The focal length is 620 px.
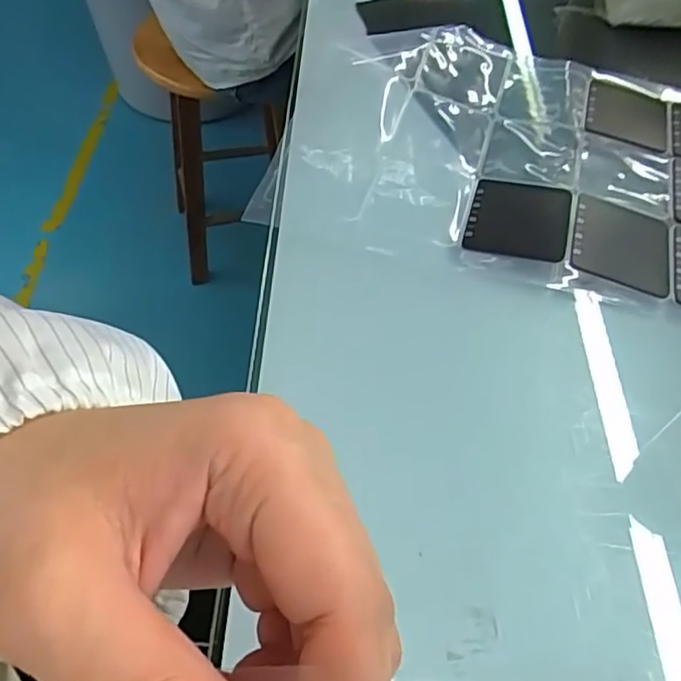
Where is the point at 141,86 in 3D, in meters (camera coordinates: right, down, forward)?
(-0.481, -0.615, 1.497)

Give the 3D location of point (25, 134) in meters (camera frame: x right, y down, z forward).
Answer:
(-0.876, -0.573, 1.721)

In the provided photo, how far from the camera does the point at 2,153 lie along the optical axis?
5.781 feet

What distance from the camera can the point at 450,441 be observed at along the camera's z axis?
1.178ft

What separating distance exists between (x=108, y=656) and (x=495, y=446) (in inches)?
11.12

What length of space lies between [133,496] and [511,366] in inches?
9.79

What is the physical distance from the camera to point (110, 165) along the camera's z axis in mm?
1758

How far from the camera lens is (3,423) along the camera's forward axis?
0.475 ft

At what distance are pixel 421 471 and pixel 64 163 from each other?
1.70m

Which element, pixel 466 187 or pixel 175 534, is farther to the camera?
pixel 466 187

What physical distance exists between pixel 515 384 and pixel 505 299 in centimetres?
5.4

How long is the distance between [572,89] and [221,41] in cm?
54.7

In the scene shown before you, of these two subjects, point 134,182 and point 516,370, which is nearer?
point 516,370

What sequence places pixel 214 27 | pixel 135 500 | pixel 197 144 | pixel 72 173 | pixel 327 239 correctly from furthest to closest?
pixel 72 173
pixel 197 144
pixel 214 27
pixel 327 239
pixel 135 500

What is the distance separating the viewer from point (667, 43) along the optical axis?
17.95 inches

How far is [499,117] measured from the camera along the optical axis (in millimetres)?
376

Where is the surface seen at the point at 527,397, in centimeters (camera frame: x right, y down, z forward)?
(10.3, 3.1, 34.0)

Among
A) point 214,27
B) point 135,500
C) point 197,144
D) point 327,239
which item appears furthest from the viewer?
point 197,144

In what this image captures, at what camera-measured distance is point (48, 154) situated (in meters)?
1.73

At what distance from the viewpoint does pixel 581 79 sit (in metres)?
0.40

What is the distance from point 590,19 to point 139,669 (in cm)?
50.4

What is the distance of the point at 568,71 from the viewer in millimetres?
402

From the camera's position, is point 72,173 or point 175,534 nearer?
point 175,534
